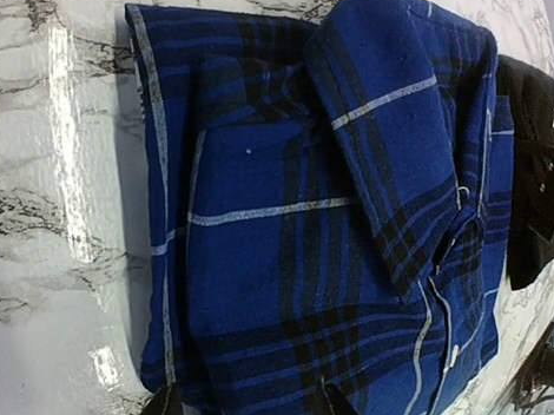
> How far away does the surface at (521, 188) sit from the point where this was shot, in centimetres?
30.1 centimetres
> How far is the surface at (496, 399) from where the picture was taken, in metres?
0.397 metres
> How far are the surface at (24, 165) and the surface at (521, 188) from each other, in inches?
13.8 inches
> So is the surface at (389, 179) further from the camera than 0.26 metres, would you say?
no
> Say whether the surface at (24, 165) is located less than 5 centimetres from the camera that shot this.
no
